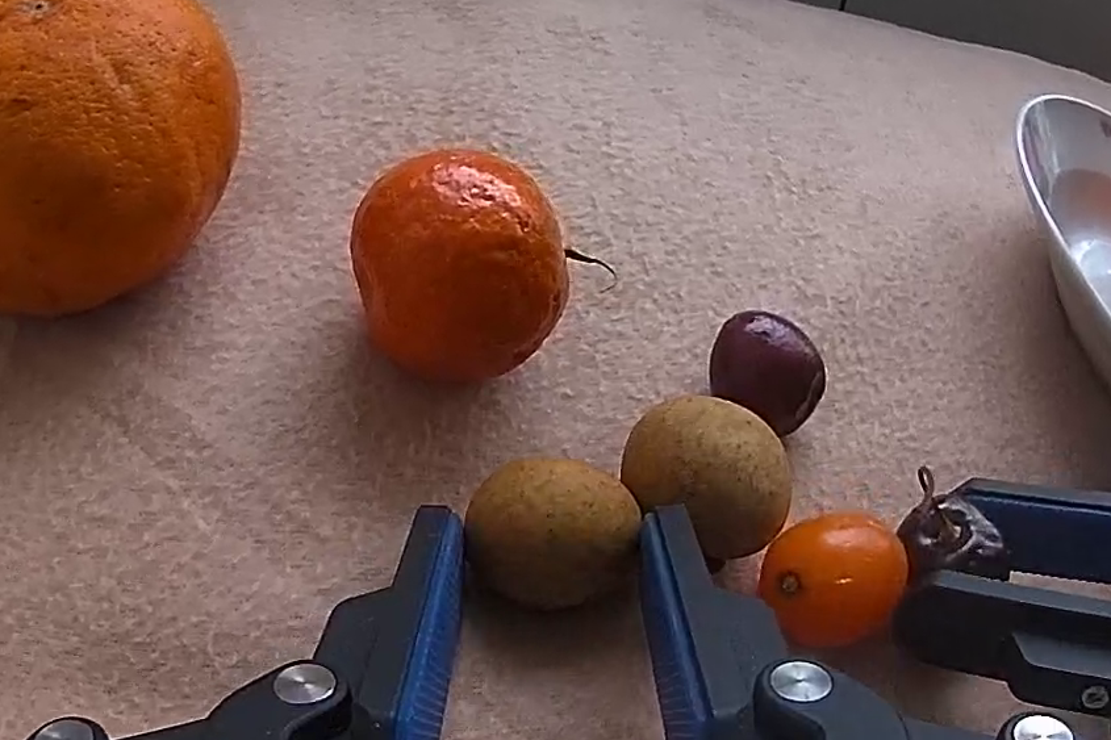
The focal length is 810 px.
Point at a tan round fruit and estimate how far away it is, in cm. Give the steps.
Pixel: (550, 526)
Opposite edges: (547, 609), (556, 458)
Apparent size = √((556 - 547)² + (609 - 458)²) = 151 px
Physical size ≈ 2.3 cm
Distance from the camera = focal length · physical size / apparent size = 810 · 2.3 / 151 = 12.3 cm
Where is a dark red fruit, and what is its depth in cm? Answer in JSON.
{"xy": [761, 366], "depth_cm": 14.6}
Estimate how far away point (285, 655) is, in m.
0.107
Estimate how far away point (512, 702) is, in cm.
11.1
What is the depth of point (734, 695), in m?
0.077
